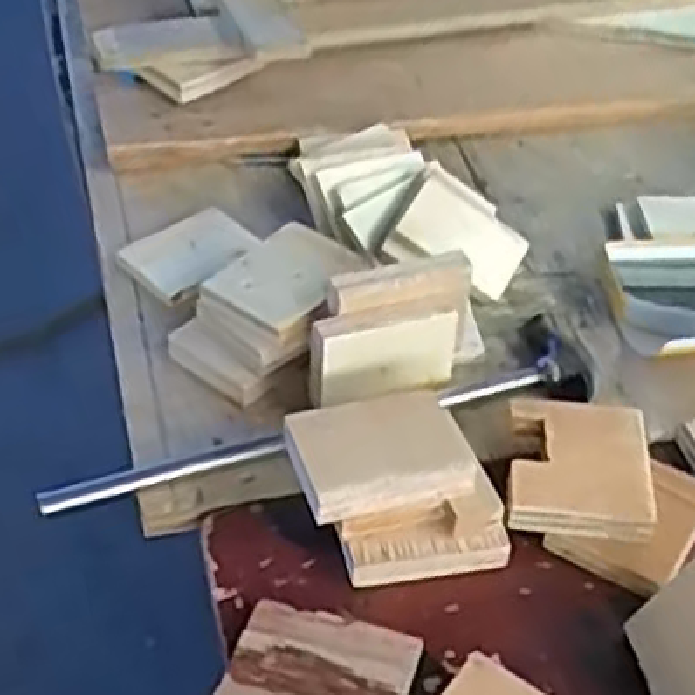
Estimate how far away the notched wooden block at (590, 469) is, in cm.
65.5
